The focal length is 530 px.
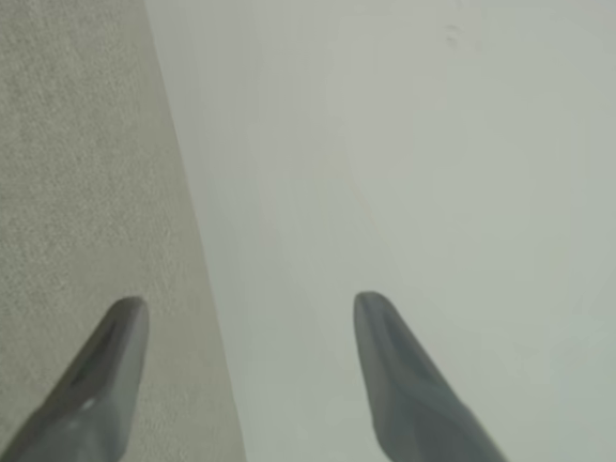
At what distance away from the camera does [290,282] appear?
717 millimetres

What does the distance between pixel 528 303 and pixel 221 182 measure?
0.435 meters

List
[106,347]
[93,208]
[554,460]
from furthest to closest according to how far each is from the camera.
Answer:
[554,460]
[93,208]
[106,347]

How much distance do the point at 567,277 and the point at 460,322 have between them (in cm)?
14.6

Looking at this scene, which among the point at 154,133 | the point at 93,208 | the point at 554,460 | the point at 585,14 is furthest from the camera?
the point at 554,460

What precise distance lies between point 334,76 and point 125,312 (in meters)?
0.532

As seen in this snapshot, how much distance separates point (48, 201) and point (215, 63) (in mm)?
423

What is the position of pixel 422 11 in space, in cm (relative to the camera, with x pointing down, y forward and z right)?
(-22.4, 56.0, 11.7)

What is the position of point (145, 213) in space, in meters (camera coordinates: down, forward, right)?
(-0.010, 0.301, -0.094)

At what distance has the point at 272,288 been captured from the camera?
72.4 cm

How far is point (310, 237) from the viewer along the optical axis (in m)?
0.684

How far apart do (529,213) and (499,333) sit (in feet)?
0.599

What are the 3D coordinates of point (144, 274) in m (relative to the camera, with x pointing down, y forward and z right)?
(0.024, 0.288, -0.091)

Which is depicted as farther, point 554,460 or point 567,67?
point 554,460

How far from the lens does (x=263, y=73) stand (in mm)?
593

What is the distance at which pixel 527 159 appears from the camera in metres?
0.625

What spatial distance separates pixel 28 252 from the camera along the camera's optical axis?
190mm

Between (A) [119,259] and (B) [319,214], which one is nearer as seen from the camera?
(A) [119,259]

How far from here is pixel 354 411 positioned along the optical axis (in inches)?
32.41

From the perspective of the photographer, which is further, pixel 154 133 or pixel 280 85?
pixel 280 85

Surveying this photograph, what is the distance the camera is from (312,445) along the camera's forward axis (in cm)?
86.5

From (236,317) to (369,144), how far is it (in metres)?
0.309

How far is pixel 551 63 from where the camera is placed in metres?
0.577
